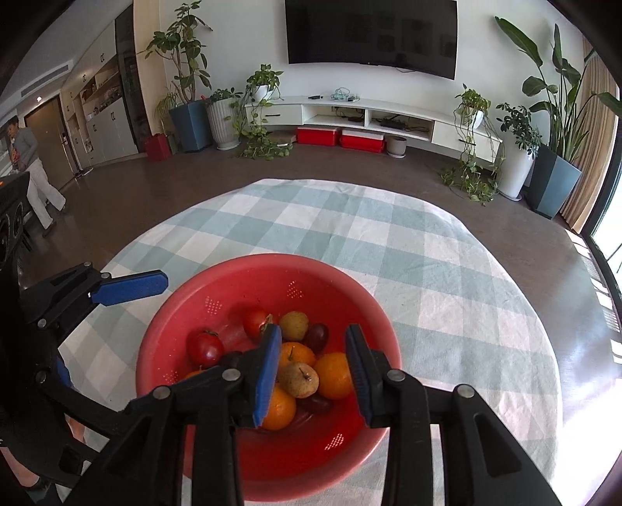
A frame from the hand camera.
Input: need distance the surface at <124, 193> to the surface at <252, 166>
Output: About 1339 mm, straight-line.
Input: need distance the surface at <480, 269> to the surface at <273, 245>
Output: About 283 mm, straight-line.
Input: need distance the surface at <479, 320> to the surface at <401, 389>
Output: About 217 mm, straight-line.
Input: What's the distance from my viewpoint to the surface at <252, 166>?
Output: 1625 mm.
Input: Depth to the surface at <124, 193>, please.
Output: It's about 1670 mm away.
